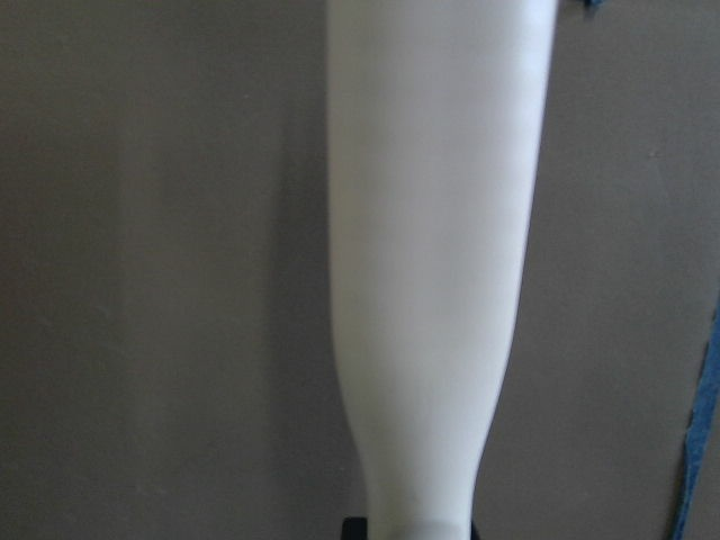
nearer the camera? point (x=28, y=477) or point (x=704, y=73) point (x=704, y=73)
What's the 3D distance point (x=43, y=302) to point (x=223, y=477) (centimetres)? 12.5
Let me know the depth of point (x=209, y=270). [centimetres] 24.8
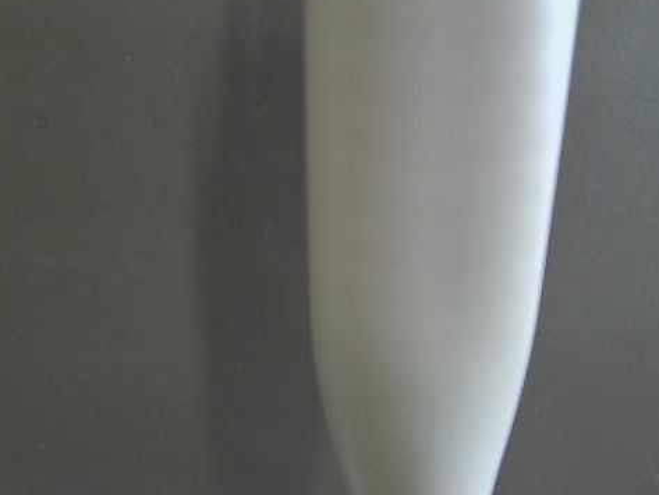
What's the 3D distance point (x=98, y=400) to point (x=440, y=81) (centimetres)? 17.0
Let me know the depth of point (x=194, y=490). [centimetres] 24.3
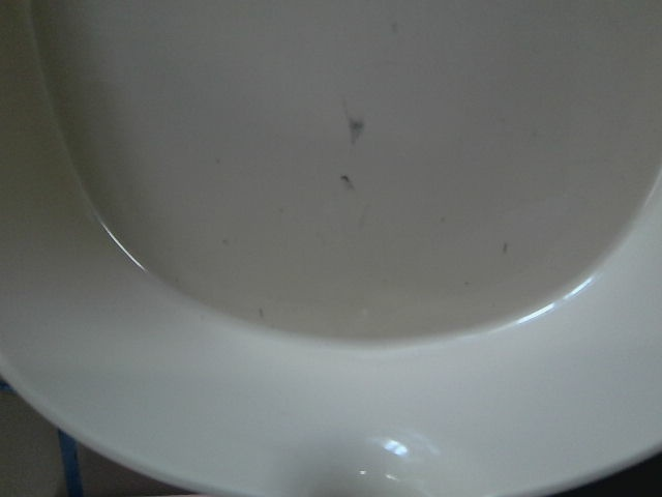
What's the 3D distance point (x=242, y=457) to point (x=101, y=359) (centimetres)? 5.3
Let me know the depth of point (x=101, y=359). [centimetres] 14.8
